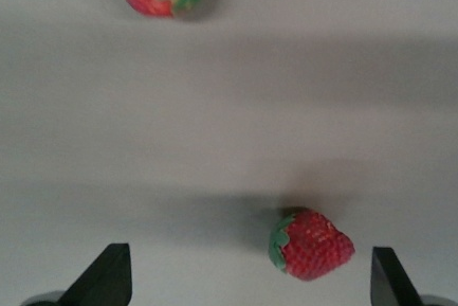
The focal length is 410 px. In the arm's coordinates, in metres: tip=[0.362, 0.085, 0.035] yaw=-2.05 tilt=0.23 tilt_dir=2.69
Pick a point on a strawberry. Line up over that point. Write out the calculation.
Strawberry: at (308, 247)
Going straight down, the gripper lands at: (258, 196)
Gap right in the image ≈ 0.023 m
Gap up in the image ≈ -0.014 m
Image right, in the arm's axes = (cos(yaw), sin(yaw)) = (cos(-2.05), sin(-2.05)) = (-0.461, -0.887)
Image up, in the arm's axes = (-sin(yaw), cos(yaw)) = (0.887, -0.461)
Move = gap right · image right + gap up · image up = 0.023 · (-0.461, -0.887) + (-0.014) · (0.887, -0.461) = (-0.023, -0.014) m
New position = tip + move = (0.362, 0.085) + (-0.023, -0.014) = (0.339, 0.071) m
Distance to move = √((-0.023)² + (-0.014)²) = 0.027 m
Lined up to begin with (within 0.02 m)? 0.027 ≥ 0.02, so no
